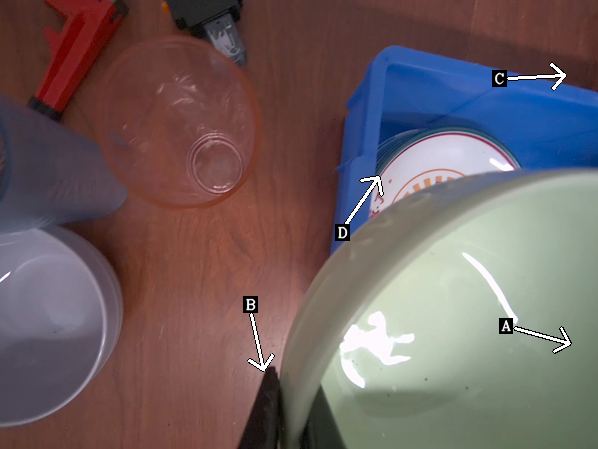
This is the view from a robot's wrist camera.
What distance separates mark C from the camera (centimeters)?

34.4

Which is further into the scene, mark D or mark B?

mark B

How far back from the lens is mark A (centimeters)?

11.3

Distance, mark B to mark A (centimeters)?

26.7

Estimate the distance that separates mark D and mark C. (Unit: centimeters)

31.8

